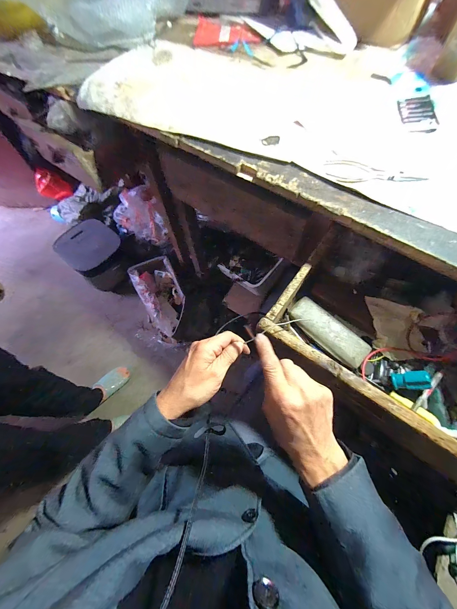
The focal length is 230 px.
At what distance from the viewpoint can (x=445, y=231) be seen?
0.323 meters

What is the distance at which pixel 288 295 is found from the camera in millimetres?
394

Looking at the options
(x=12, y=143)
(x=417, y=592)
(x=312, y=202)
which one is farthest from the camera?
(x=12, y=143)

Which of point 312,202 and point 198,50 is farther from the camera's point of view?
point 198,50

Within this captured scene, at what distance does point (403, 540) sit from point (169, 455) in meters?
0.348

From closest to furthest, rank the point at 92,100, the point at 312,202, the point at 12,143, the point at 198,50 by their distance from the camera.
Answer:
1. the point at 312,202
2. the point at 92,100
3. the point at 198,50
4. the point at 12,143

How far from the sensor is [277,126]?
0.436 metres

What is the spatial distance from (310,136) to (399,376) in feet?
1.440

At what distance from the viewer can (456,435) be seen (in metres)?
0.347

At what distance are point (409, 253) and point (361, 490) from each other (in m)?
0.306

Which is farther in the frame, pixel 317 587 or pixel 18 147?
pixel 18 147

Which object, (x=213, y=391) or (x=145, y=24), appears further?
(x=145, y=24)

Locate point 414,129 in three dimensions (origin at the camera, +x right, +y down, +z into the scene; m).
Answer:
(0.323, -0.303, 0.403)

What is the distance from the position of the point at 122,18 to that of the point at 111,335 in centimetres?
113.2

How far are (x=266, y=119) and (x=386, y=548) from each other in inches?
25.85

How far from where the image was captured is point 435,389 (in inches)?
15.26

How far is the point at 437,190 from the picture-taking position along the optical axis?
354mm

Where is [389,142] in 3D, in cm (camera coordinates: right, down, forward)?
(27.2, -27.3, 39.3)

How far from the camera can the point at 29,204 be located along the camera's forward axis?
5.026 ft

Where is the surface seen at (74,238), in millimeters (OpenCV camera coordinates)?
(-740, -319, 1123)

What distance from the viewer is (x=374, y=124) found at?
0.415 metres

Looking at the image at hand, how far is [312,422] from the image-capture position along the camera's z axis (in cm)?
26.8

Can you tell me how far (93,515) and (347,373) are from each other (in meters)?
0.369
